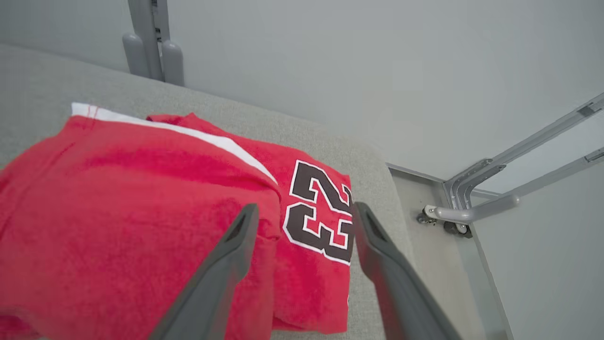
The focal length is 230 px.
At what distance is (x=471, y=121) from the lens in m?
0.646

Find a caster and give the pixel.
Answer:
(451, 227)

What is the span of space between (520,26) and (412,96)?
0.770 ft

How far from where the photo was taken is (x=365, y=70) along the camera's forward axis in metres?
0.534

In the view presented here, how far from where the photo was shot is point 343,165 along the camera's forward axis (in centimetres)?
31.5

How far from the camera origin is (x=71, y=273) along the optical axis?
0.105 metres

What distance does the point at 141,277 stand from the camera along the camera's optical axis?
117 millimetres

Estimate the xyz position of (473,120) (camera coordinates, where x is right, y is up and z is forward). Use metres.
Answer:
(0.486, 0.137, 0.642)

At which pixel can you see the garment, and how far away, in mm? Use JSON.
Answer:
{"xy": [118, 198], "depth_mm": 125}

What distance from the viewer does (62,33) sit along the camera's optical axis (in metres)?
0.444

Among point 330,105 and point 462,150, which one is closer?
point 330,105

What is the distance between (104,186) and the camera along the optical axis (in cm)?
12.7

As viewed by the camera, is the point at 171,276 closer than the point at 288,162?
Yes

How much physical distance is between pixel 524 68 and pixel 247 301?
2.348 feet

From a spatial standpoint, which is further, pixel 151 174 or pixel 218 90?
pixel 218 90

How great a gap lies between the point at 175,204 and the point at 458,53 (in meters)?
0.603

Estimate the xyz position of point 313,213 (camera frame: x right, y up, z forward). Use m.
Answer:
(0.011, -0.041, 0.213)

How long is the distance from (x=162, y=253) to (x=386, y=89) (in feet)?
1.931

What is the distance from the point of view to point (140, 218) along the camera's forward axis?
0.124 meters
